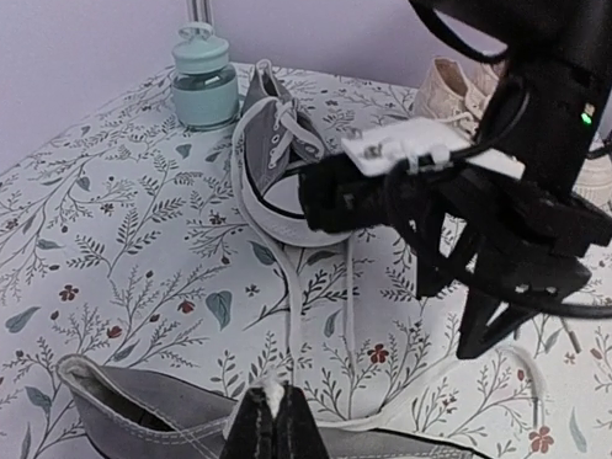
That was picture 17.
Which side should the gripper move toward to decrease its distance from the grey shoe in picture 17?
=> left
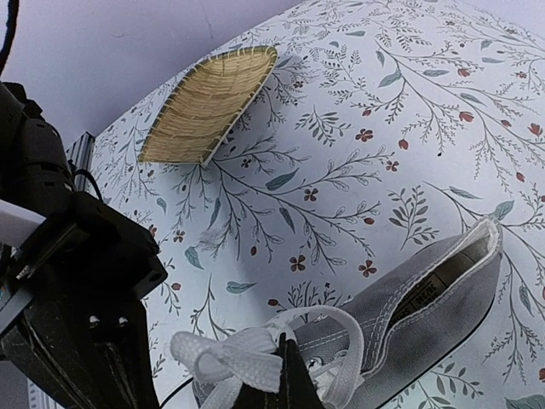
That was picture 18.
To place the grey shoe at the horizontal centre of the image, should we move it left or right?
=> left
